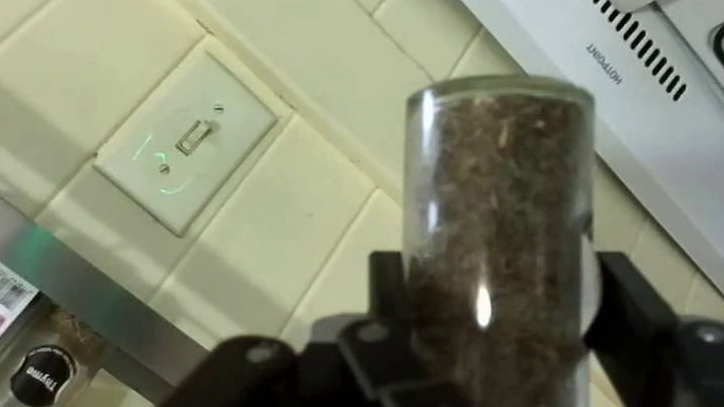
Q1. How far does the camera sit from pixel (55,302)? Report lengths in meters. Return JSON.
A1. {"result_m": 0.352}

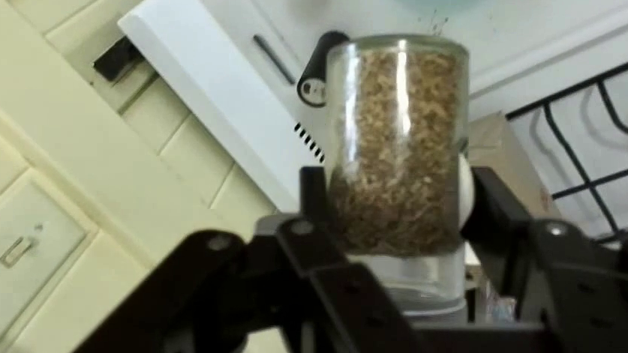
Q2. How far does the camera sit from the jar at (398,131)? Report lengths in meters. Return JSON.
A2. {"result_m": 0.144}

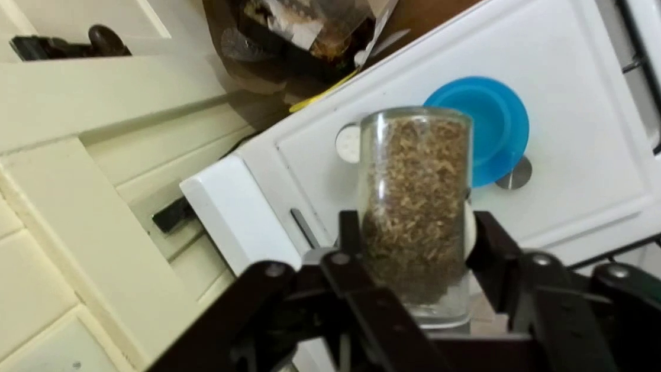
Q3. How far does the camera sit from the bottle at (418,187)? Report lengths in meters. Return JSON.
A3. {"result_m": 0.154}

